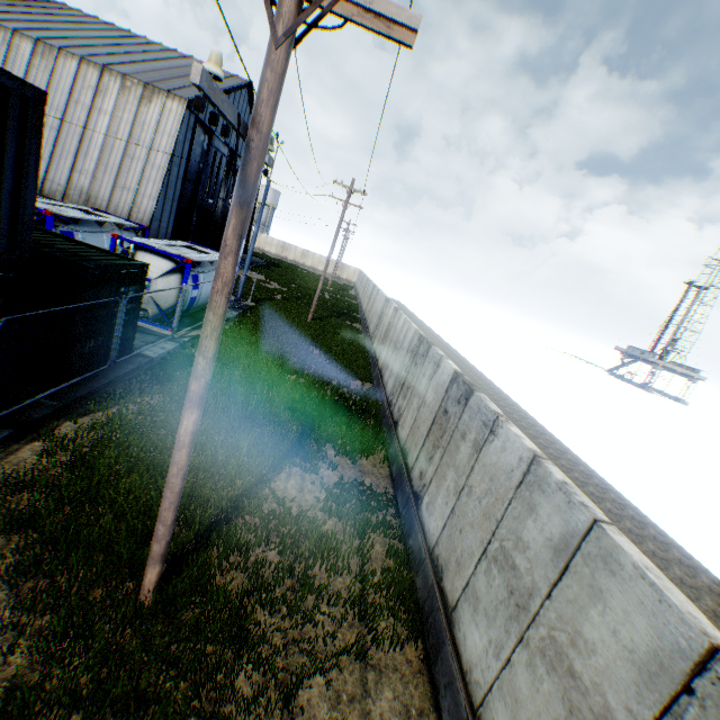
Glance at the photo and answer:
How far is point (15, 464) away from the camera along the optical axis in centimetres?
645

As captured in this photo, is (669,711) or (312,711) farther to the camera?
(312,711)

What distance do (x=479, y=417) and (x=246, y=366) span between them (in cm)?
886

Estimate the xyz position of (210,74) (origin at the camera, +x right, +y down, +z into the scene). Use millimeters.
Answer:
(-1050, -2008, 2535)

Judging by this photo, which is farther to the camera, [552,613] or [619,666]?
[552,613]

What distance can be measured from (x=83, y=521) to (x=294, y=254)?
70.5m

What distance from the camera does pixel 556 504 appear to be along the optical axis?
414 centimetres

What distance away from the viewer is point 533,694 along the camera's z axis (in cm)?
363

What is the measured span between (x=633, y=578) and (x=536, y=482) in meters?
1.55

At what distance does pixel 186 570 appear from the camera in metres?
5.43

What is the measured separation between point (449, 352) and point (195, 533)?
31975 mm

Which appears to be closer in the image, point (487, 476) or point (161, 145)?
point (487, 476)

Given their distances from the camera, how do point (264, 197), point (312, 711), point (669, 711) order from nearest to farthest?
point (669, 711) → point (312, 711) → point (264, 197)

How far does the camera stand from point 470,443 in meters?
6.49

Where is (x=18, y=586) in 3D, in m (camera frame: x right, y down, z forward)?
(-4.48, 2.97, 4.72)

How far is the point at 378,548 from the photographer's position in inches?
298

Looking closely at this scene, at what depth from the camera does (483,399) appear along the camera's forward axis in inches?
259

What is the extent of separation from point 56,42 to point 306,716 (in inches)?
1549

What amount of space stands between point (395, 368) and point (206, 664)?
10.8 metres

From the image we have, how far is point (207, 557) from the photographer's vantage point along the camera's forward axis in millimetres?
5762

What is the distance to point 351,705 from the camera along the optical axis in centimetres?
475

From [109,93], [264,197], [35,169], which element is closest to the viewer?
[35,169]

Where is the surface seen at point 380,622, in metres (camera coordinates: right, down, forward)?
(0.35, 4.38, 6.00)
